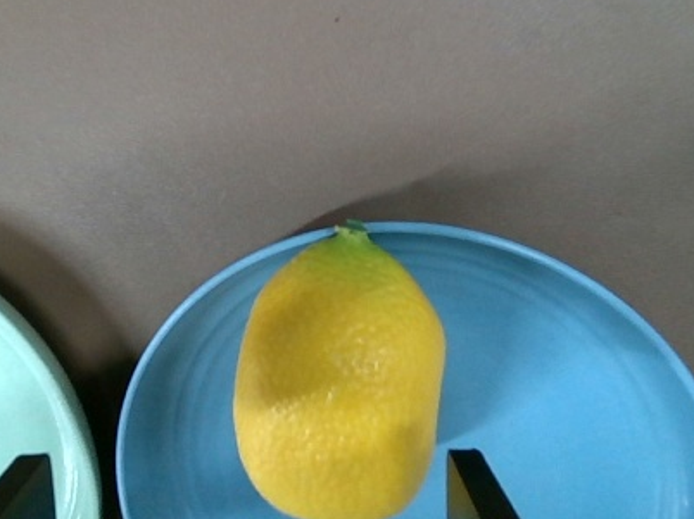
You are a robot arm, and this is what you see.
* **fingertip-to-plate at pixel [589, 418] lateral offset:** 103mm right
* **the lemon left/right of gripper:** right
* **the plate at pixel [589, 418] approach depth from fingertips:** 42mm
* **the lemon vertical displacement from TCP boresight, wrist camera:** 26mm up
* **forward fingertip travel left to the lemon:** 11mm
